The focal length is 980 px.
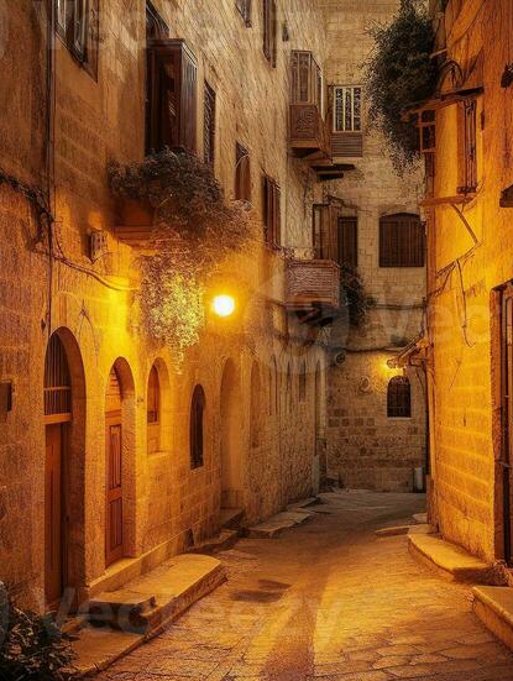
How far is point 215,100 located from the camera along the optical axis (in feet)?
48.5

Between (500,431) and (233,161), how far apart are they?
8269 mm

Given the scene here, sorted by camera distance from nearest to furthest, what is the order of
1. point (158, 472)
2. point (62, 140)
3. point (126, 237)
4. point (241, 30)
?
point (62, 140) < point (126, 237) < point (158, 472) < point (241, 30)

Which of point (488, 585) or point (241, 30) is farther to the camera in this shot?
point (241, 30)

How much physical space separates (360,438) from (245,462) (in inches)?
426

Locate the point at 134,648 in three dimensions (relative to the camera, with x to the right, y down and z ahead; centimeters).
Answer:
(-102, 256, 811)

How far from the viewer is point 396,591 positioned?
30.9ft

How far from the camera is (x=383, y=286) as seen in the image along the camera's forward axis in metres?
27.5

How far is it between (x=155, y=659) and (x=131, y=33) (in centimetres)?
646

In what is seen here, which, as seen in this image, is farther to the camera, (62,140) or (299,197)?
(299,197)

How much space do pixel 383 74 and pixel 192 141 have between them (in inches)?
123

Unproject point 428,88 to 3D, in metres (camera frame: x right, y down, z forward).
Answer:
(2.22, -3.26, 12.65)

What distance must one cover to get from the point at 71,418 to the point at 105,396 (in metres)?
0.91

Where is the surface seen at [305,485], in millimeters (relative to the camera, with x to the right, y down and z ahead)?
(1182, 3461, 23421)

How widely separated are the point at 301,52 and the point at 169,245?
566 inches

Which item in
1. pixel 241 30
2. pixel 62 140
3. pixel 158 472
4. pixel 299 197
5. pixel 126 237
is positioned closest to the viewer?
pixel 62 140

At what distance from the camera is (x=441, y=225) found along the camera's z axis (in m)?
12.4

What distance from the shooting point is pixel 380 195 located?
91.4ft

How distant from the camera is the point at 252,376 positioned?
58.5ft

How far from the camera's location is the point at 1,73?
23.1 ft

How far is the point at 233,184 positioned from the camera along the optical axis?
53.7 feet

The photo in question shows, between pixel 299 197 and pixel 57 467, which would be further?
pixel 299 197

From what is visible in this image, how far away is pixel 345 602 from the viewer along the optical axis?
951 centimetres
